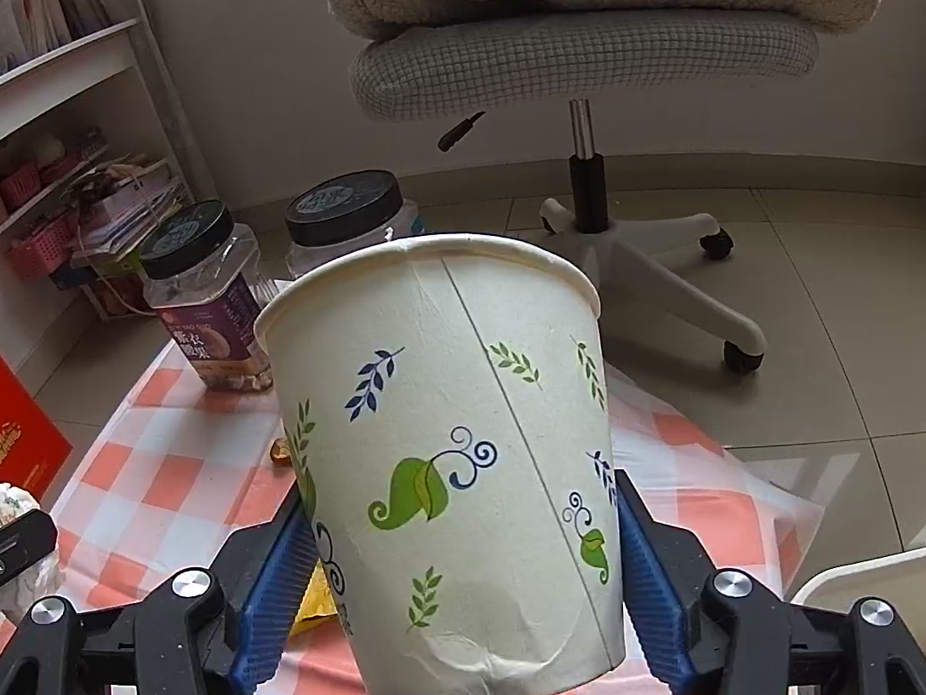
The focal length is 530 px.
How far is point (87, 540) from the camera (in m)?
0.372
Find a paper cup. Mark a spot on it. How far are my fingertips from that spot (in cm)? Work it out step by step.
Where the fingertips would meet: pixel (470, 496), depth: about 12.9 cm
Paper cup: pixel (439, 369), depth: about 8.7 cm
Ahead = object depth - fingertip depth = 8.7 - 12.9 = -4.2 cm
Right of the fingertips: about -0.5 cm
Down from the fingertips: about -3.4 cm
Total distance = sqrt(ahead^2 + right^2 + down^2) = sqrt((-4.2)^2 + (-0.5)^2 + (-3.4)^2) = 5.4 cm
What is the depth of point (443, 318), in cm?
9.0
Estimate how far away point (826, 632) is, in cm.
6.5
